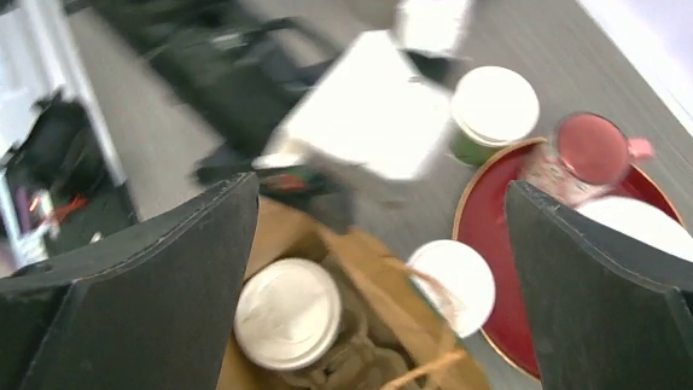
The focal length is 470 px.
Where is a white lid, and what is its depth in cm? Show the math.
Location: (287, 309)
Endpoints: (277, 370), (299, 259)
Size in pixels = √((299 − 277)² + (370 − 259)²) = 113 px
True size ≈ 8.7 cm
Depth = focal length × true size ÷ size in pixels = 470 × 8.7 ÷ 113 = 36.2 cm
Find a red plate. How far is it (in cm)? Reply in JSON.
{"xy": [478, 225], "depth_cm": 58.2}
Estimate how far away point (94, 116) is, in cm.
59.0
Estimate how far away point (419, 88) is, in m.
0.160
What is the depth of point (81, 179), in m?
0.523
